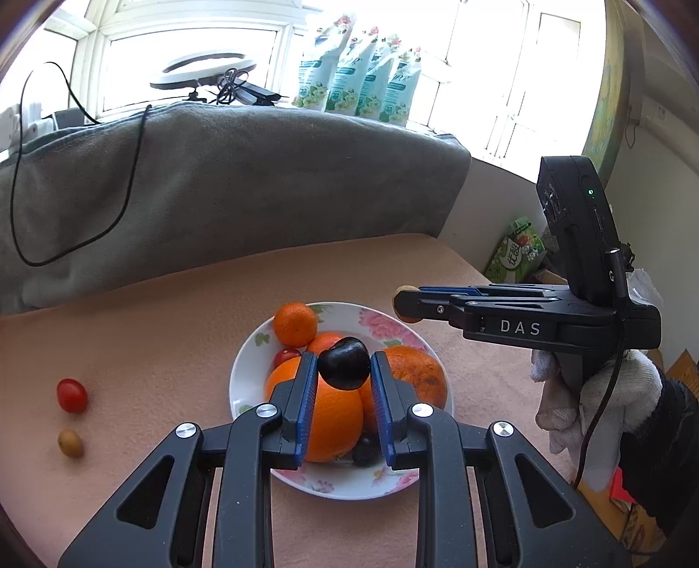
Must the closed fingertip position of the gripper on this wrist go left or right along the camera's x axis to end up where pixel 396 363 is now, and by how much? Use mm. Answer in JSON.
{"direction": "right", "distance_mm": 36}

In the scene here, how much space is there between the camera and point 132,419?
15.1 centimetres

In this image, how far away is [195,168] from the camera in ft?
0.679

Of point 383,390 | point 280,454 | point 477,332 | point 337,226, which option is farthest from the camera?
point 337,226

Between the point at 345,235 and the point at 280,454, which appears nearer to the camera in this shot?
the point at 280,454

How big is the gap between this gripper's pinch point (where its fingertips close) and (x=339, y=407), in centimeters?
4.0

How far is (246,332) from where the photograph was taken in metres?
0.252

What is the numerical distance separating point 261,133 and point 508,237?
74.4 centimetres

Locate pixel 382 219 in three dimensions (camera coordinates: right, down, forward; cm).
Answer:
(5.8, -11.1, 40.8)

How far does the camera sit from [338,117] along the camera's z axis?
10.72 inches

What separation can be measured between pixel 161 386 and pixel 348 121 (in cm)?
34.1

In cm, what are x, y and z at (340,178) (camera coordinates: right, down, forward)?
(-0.6, -14.0, 31.6)

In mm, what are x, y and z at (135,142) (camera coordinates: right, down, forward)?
(-193, -136, 163)

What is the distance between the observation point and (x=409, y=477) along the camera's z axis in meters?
0.148

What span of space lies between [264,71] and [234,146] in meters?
0.848

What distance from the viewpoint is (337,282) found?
33.4cm

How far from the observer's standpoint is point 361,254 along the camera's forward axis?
386 mm

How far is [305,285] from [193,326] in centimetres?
13.8

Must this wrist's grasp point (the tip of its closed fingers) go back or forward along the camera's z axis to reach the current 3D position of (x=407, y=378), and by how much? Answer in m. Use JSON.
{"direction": "forward", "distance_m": 0.043}

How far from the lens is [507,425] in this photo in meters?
0.066

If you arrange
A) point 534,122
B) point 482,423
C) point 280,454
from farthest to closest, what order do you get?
1. point 534,122
2. point 482,423
3. point 280,454

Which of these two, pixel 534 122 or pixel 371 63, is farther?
pixel 534 122

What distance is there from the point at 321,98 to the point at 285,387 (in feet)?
1.565

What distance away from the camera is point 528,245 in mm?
639

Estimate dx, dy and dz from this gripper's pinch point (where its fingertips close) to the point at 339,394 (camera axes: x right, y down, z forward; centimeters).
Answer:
(-0.3, 2.9, 2.5)

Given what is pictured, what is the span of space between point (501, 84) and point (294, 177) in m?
1.945

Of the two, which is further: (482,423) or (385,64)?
(385,64)
